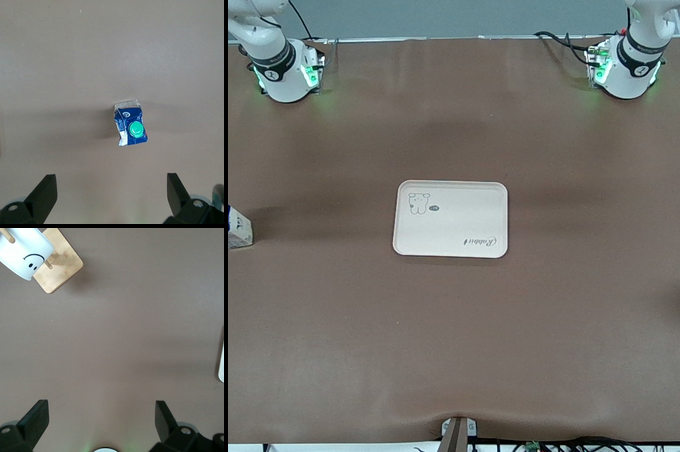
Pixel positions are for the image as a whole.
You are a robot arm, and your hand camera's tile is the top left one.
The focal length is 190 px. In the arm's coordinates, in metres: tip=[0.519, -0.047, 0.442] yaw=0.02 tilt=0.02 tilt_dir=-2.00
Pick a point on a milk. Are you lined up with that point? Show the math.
Milk: pixel (130, 127)
Spot straight below the gripper: (119, 120)
Gap right in the image ≈ 0.025 m
Gap up in the image ≈ -0.015 m
Image right, in the arm's axes = (cos(yaw), sin(yaw)) = (cos(0.02), sin(0.02)) = (1.000, 0.020)
Image up, in the arm's axes = (-sin(yaw), cos(yaw)) = (-0.020, 1.000)
Move = gap right × image right + gap up × image up = 0.025 × (1.000, 0.020) + (-0.015) × (-0.020, 1.000) = (0.025, -0.014) m
New position = tip + move = (0.519, -0.047) + (0.025, -0.014) = (0.544, -0.061) m
Distance to move = √(0.025² + (-0.014)²) = 0.029 m
Lined up (within 0.02 m)? 0.029 ≥ 0.02, so no
